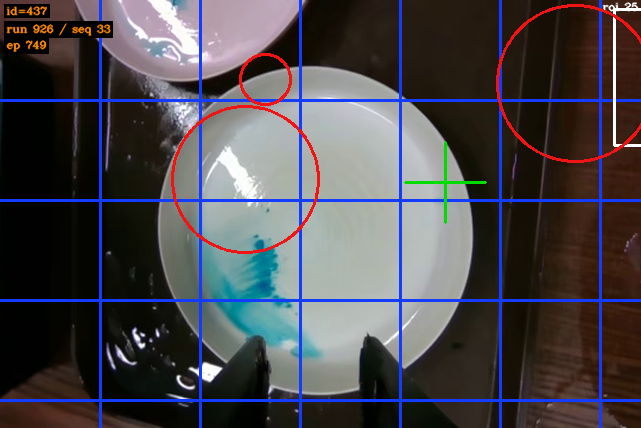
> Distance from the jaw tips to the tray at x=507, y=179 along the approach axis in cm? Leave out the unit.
12
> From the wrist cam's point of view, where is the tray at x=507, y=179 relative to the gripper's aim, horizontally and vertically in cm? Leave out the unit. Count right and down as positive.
10, 0
